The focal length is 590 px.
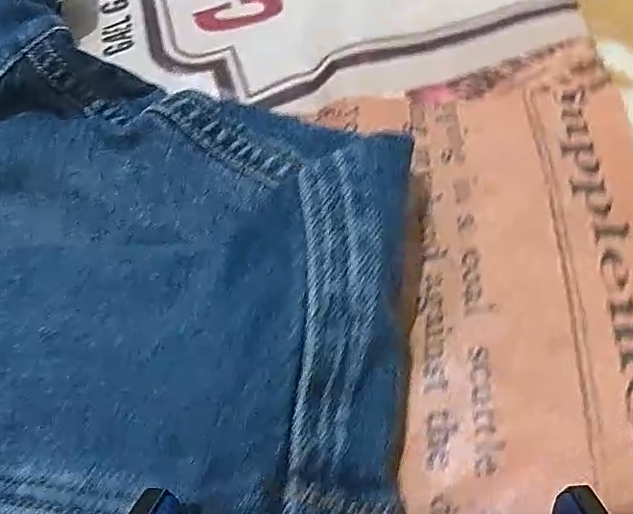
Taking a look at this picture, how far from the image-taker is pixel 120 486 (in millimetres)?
123

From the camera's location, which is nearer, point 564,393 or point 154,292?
point 564,393

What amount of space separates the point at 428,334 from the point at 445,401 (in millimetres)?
19

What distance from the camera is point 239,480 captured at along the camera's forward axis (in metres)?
0.115

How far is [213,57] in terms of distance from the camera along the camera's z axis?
228 millimetres

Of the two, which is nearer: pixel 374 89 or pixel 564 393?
pixel 564 393

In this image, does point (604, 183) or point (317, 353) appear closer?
point (317, 353)

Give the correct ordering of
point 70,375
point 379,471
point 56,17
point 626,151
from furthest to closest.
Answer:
point 56,17 > point 626,151 > point 70,375 > point 379,471

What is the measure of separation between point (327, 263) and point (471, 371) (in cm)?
4.5

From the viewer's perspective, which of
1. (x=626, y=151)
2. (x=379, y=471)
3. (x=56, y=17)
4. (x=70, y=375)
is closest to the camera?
(x=379, y=471)

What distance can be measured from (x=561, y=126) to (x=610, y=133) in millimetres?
17

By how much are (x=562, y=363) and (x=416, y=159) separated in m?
0.080

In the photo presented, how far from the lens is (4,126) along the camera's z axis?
0.659ft

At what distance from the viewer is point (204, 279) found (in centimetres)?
16.3

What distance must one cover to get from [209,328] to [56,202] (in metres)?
0.082

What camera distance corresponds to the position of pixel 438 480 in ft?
0.428

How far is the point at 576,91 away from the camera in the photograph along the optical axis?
18.8 cm

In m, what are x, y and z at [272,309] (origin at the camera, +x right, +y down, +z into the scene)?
(-0.010, 0.012, 0.138)

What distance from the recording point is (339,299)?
13.5 centimetres

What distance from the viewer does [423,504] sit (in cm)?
12.9

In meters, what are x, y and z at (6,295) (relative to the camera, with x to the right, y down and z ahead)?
(-0.100, 0.010, 0.171)

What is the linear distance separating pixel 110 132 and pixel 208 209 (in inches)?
2.09

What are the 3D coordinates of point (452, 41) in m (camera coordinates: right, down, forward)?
(0.050, -0.084, 0.214)
